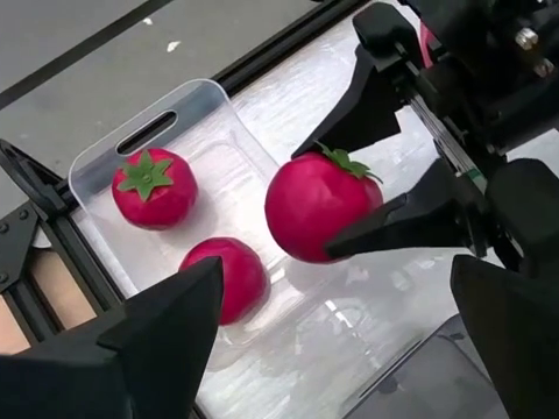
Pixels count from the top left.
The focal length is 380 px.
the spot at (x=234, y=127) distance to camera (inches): 15.2
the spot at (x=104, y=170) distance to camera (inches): 12.3
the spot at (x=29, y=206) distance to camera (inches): 13.8
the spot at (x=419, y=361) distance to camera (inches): 11.7
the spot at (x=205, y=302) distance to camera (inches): 3.6
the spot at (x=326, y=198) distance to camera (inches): 7.5
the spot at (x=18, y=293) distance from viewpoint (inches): 13.0
